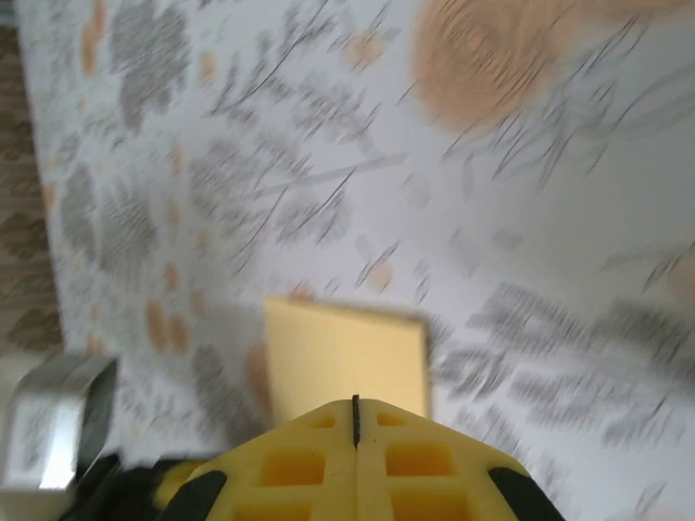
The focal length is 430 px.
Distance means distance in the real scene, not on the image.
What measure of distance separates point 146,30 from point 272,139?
0.15 meters

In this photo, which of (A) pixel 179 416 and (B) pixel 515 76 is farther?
(A) pixel 179 416

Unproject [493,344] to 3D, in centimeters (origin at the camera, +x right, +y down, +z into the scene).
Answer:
(4.1, 2.4, 12.2)

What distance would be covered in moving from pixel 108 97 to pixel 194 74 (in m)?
0.15

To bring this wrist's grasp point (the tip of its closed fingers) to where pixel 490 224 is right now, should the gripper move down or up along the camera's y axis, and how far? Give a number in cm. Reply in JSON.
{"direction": "up", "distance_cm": 4.6}

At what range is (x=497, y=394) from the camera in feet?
0.40

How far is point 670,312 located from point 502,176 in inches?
1.96

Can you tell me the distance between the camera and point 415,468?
0.235ft

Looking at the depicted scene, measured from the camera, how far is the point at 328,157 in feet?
0.53

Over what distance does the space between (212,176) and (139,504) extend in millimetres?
156

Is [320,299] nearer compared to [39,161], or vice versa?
[320,299]

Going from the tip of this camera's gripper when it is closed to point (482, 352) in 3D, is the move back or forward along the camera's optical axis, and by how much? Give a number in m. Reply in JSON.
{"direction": "forward", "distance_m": 0.031}

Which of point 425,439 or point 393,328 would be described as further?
point 393,328

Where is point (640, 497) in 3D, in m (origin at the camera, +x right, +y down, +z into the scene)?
(0.069, 0.056, 0.099)

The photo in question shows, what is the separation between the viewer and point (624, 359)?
98 mm

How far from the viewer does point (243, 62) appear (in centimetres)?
19.2

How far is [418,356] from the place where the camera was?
142 mm

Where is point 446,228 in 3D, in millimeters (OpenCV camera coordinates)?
(29, -10, 128)

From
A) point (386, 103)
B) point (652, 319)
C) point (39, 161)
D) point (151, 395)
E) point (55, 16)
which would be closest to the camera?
point (652, 319)

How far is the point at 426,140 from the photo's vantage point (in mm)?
129

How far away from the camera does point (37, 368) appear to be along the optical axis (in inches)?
6.29

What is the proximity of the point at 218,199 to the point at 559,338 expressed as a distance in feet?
0.58

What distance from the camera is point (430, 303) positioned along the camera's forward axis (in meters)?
0.14

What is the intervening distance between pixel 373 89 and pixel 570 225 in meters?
0.08

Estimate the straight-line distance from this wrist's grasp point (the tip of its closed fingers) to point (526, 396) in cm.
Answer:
5.3

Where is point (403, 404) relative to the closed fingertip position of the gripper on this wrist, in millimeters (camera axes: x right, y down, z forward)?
(17, 15, 56)

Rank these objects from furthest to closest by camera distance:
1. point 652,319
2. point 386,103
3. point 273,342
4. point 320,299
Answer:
point 273,342
point 320,299
point 386,103
point 652,319
